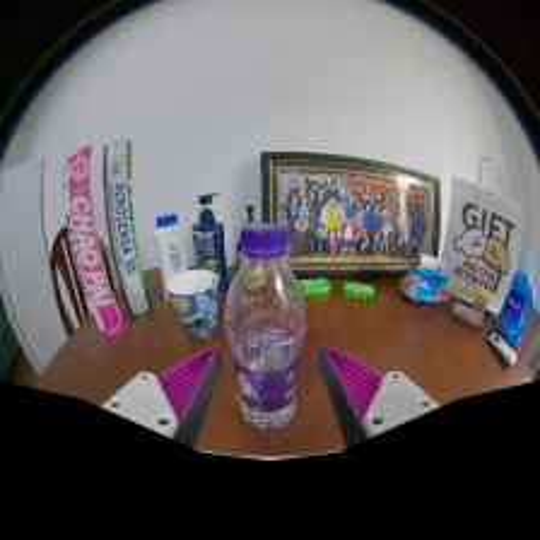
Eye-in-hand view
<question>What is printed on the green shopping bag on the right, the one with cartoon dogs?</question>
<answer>The bag is white; it says GIFT.</answer>
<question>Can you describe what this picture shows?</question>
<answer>A gripper with pink ridged jaws faces a clear bottle on a brown table, with a cup, other bottles, a framed group photo and a gift bag behind it.</answer>
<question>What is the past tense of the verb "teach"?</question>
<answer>Taught</answer>
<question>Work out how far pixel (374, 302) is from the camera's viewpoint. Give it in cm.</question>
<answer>46.3</answer>
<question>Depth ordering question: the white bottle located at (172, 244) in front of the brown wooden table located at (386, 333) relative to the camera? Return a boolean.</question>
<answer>false</answer>
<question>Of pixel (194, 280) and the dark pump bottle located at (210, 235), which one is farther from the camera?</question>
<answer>dark pump bottle located at (210, 235)</answer>
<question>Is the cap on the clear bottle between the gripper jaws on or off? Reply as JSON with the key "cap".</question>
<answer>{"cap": "on"}</answer>
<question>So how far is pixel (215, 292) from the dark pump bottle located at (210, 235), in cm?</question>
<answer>16.9</answer>
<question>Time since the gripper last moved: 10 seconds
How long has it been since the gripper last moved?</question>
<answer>10 seconds</answer>
